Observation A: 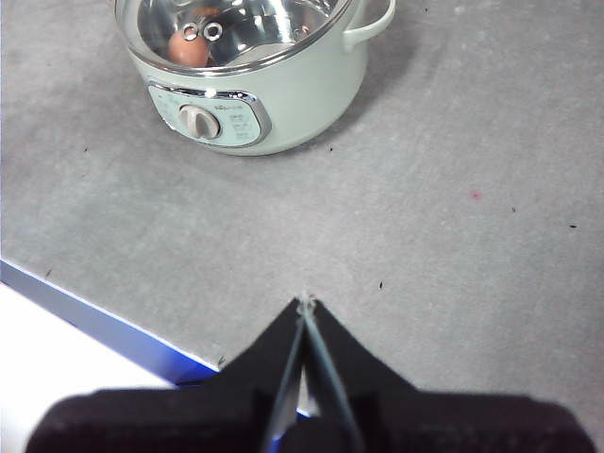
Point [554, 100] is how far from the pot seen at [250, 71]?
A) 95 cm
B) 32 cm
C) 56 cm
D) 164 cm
B
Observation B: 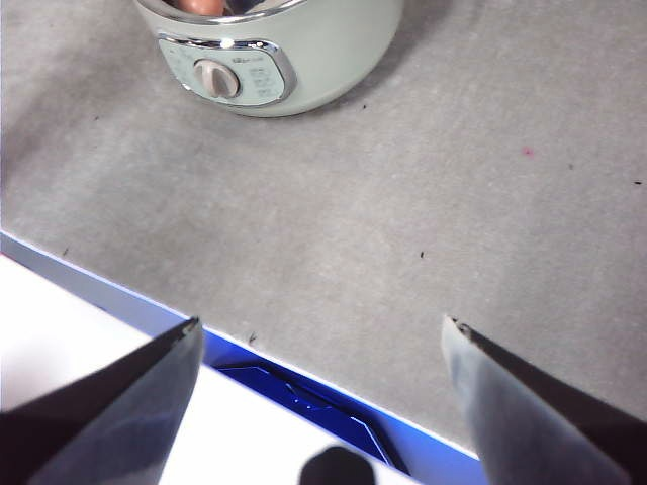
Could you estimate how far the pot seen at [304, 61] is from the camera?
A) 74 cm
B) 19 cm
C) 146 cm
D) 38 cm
D
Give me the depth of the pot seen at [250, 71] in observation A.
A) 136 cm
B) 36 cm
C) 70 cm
B
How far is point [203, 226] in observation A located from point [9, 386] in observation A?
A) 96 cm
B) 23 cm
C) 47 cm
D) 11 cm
B
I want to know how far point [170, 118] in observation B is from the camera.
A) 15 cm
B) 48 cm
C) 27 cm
B
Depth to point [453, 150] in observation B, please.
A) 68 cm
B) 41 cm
B
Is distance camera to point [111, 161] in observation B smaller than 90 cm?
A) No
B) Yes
B
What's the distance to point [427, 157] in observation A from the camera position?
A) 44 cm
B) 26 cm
A
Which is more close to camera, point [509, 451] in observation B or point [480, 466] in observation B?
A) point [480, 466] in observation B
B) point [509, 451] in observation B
B
